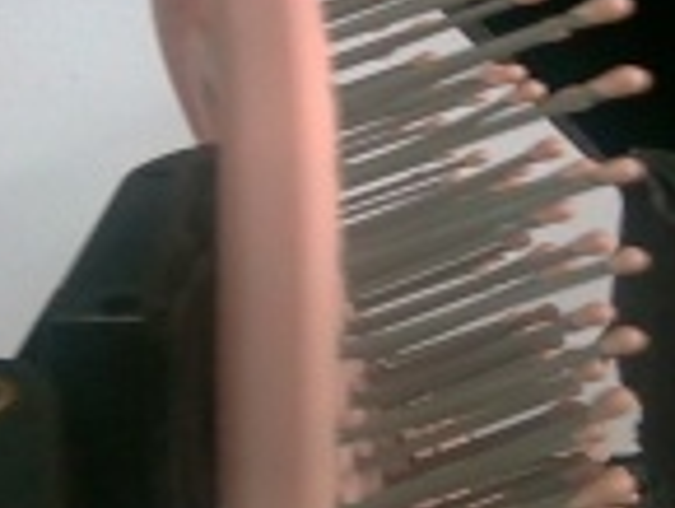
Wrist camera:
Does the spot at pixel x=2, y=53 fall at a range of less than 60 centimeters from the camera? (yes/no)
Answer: Yes.
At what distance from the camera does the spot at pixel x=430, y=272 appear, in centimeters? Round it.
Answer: Roughly 9 centimeters.
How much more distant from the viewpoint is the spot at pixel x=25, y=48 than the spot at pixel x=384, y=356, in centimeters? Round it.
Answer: Roughly 25 centimeters.
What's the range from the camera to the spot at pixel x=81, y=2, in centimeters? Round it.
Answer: Roughly 36 centimeters.
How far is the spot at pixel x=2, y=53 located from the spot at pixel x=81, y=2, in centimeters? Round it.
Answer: Roughly 4 centimeters.
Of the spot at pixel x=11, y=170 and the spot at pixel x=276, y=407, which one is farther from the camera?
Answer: The spot at pixel x=11, y=170.
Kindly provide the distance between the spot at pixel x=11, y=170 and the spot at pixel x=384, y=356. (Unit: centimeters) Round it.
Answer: Roughly 24 centimeters.
